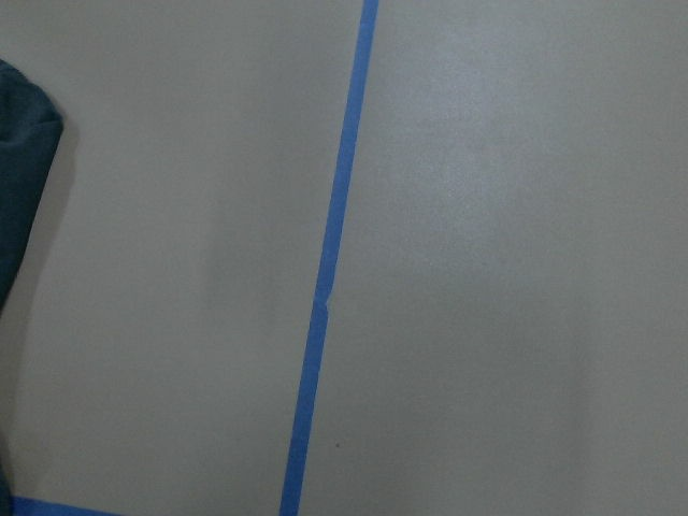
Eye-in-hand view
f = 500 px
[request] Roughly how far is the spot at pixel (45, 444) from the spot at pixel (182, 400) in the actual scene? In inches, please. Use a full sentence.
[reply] The spot at pixel (182, 400) lies at a distance from the spot at pixel (45, 444) of about 3.2 inches.
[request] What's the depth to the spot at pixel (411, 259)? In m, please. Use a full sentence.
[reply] The z-distance from the camera to the spot at pixel (411, 259) is 0.289 meters.
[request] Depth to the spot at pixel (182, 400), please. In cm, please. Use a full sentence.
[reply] Measured from the camera, the spot at pixel (182, 400) is 27.9 centimeters away.
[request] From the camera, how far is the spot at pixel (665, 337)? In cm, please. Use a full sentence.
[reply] From the lens, the spot at pixel (665, 337) is about 27.1 centimeters away.
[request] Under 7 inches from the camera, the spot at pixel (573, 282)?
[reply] No
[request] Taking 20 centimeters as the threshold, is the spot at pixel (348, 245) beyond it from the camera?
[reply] Yes
